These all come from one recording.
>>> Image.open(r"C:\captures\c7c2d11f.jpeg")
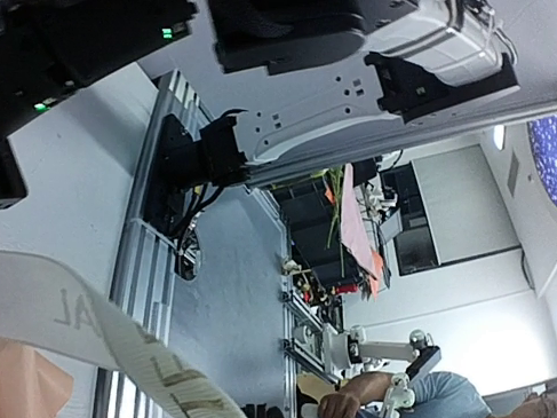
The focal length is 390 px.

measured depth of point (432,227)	5.27 m
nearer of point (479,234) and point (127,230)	point (127,230)
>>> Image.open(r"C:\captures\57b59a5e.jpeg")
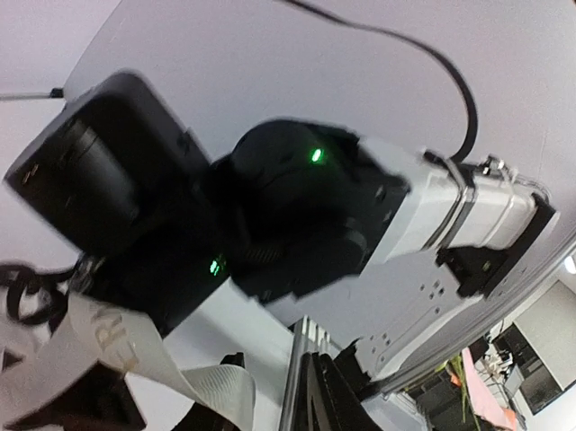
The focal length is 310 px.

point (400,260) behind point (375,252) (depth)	0.41 m
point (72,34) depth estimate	0.44 m
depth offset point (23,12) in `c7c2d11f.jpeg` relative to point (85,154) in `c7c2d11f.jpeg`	-0.31 m
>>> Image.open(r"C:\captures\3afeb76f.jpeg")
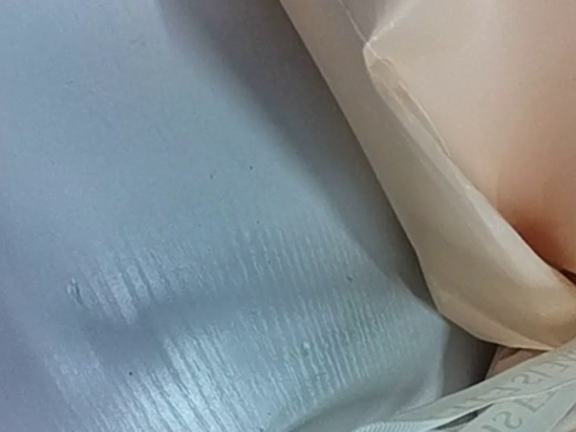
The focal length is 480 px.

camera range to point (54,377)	0.12 m
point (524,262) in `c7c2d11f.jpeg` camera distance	4.30 m
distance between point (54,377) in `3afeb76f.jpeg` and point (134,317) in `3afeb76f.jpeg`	0.03 m
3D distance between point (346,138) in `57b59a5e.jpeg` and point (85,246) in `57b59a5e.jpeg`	0.14 m
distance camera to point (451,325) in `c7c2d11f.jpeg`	4.34 m
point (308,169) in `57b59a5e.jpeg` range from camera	0.13 m
